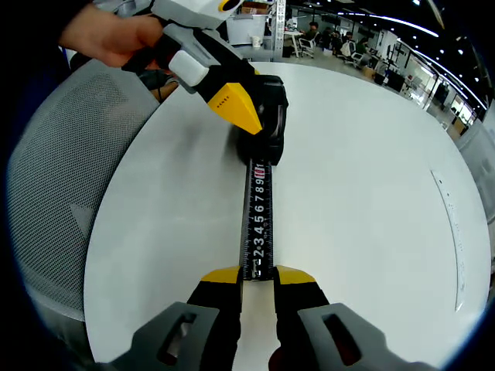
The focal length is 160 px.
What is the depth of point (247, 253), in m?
0.12
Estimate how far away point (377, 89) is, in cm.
37.1
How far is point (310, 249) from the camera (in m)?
0.13
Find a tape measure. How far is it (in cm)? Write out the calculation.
Pixel: (257, 239)
Opposite edges: (243, 219), (272, 219)
Span in the image = 272 - 243 = 29 px
Actual span ≈ 2.4 cm
Depth = focal length · actual span / span in the image = 160 · 2.4 / 29 = 13.2 cm
